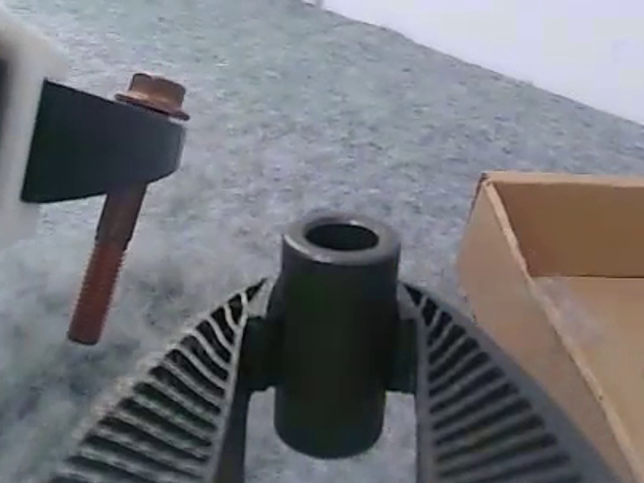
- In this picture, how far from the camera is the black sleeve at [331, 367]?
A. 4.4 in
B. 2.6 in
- A
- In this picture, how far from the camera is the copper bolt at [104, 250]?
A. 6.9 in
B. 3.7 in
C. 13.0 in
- A
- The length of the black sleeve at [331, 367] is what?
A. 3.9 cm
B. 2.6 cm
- A
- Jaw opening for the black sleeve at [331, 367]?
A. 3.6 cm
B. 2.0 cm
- B
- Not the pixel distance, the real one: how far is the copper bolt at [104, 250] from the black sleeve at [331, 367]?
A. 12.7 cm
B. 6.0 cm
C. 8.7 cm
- C
